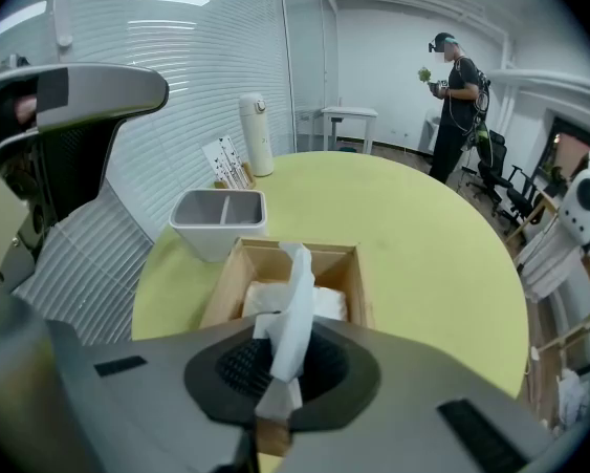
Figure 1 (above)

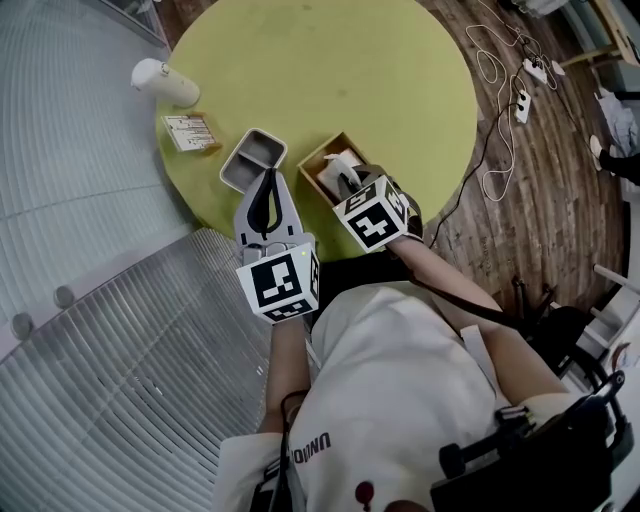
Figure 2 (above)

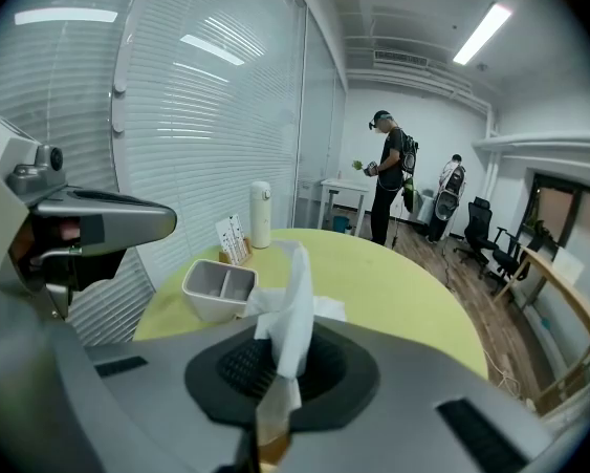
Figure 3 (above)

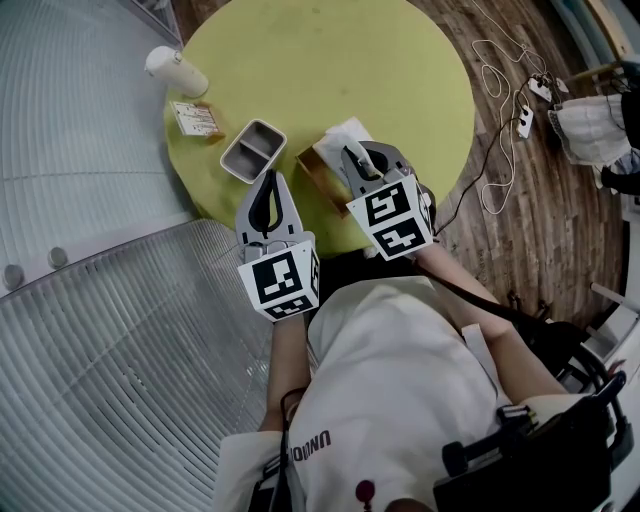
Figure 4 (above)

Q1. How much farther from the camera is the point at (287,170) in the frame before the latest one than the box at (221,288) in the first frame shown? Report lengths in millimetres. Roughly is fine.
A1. 943 millimetres.

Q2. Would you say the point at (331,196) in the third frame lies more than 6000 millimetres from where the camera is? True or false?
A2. False.

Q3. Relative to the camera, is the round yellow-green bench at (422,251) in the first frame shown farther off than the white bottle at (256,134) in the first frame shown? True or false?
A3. False.

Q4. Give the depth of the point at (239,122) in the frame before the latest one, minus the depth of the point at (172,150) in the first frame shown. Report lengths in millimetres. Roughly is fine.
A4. 197 millimetres.

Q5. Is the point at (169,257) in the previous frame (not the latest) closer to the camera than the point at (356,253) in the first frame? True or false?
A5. False.

